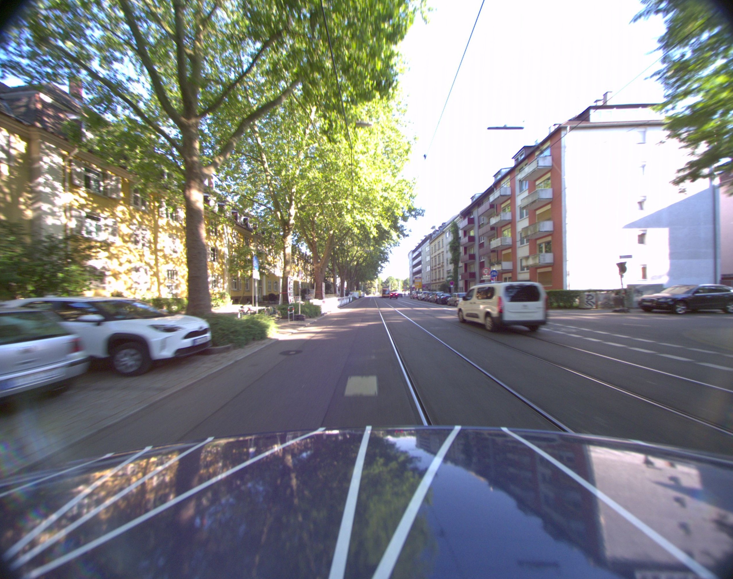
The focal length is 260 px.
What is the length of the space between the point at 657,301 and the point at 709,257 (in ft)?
41.8

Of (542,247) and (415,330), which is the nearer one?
(415,330)

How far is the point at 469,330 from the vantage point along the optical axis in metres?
10.7

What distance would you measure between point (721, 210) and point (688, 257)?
11811 millimetres

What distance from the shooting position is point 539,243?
24390mm

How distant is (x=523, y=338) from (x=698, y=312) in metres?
16.7

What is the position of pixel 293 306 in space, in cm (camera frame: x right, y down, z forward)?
(-475, 110, 1715)

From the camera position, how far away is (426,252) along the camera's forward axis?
75.4 meters

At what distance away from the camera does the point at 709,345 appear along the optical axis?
7462 mm

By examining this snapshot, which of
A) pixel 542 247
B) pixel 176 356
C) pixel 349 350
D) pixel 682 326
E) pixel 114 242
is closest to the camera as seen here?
pixel 176 356

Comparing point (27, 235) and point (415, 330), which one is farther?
point (27, 235)

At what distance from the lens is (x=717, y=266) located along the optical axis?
20.9m

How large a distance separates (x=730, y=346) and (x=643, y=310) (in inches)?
455

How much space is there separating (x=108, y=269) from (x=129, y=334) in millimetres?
17385

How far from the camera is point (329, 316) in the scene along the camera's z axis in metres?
19.1

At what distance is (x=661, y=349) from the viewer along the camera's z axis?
23.2 ft

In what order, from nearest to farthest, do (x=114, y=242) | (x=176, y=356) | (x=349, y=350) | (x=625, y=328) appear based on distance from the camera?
(x=176, y=356) < (x=349, y=350) < (x=625, y=328) < (x=114, y=242)

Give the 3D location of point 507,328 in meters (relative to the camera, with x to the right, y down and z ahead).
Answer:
(4.43, 1.22, 8.17)

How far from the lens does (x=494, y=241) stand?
1213 inches

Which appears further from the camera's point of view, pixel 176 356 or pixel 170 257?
pixel 170 257

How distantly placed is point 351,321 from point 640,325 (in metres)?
13.6

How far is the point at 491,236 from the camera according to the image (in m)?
35.1

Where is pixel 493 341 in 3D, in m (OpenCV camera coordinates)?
(4.12, 1.69, 8.45)
